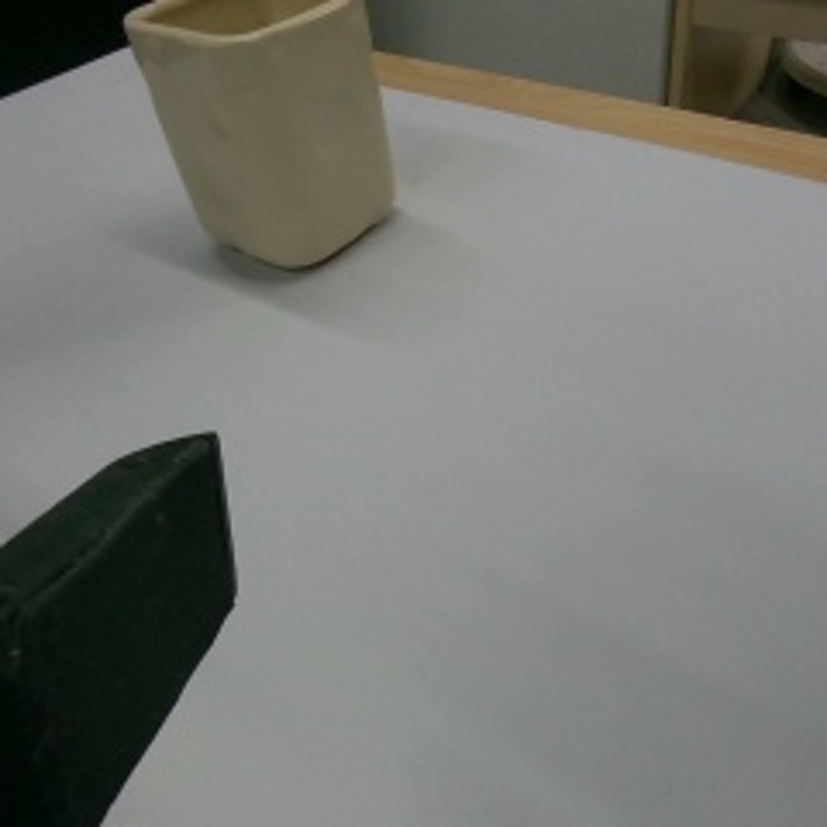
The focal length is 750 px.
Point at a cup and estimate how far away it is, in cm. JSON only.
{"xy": [253, 63], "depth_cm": 28.3}
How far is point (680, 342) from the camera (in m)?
0.30
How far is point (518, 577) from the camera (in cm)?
23.1
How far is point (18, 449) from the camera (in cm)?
28.2
